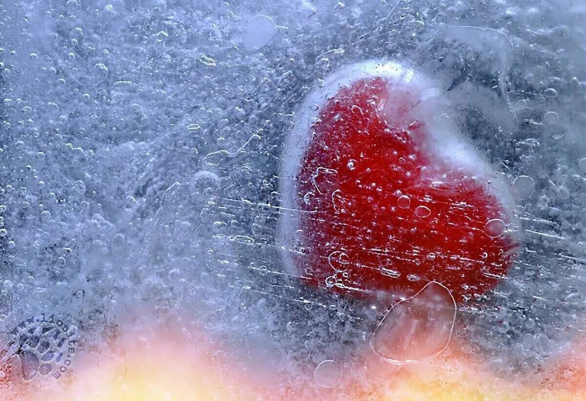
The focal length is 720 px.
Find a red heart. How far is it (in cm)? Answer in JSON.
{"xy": [392, 195], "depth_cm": 13.6}
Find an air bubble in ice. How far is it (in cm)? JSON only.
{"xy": [416, 327], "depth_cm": 13.7}
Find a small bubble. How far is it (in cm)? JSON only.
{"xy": [259, 32], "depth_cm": 14.1}
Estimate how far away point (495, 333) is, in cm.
13.7
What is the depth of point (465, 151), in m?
0.137
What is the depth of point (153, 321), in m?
0.139
